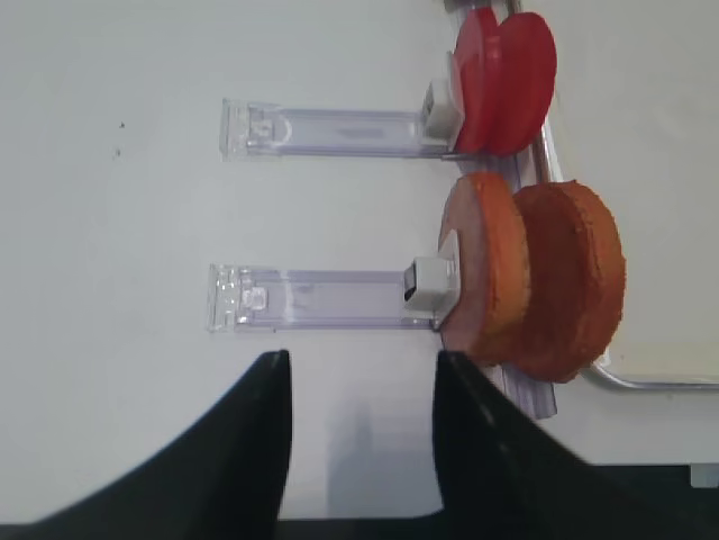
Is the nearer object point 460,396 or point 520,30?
point 460,396

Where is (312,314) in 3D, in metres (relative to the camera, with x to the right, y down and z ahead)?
(-0.027, 0.039, 0.308)

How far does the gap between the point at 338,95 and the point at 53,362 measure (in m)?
0.23

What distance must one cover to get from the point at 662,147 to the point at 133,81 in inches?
13.90

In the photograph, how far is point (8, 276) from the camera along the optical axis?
0.988 feet

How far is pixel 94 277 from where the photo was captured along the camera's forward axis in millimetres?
305

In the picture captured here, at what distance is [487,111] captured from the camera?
0.979ft

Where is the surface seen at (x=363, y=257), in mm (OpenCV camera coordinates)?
(2, 7, 325)

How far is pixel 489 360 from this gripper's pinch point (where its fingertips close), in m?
0.14

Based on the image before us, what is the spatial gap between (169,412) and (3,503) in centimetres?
8.2

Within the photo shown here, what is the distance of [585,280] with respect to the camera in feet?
0.76

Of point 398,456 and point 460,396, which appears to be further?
point 398,456

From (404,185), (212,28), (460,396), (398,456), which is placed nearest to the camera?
(460,396)

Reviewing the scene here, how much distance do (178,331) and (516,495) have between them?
0.26 meters

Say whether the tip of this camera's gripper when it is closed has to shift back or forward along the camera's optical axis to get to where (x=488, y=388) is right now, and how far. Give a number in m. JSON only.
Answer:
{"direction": "back", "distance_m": 0.023}

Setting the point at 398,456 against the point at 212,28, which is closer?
the point at 398,456

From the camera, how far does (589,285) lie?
0.23 m

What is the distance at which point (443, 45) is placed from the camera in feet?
1.29

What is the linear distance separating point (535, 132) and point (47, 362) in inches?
11.25

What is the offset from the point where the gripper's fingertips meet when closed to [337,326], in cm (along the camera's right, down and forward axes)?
(-1.4, 1.8, 18.6)

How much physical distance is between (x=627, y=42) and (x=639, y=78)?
0.107 ft

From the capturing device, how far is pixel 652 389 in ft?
1.02

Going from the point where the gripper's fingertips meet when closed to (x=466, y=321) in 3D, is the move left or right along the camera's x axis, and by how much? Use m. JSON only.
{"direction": "right", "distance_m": 0.047}

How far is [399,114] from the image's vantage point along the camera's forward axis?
1.205 ft

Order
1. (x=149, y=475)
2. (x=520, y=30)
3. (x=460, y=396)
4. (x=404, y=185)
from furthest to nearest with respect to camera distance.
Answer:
(x=404, y=185) > (x=520, y=30) > (x=460, y=396) > (x=149, y=475)

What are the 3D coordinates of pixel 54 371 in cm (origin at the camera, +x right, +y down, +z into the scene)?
(-15.7, 6.5, 28.4)

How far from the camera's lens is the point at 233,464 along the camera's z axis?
74 mm
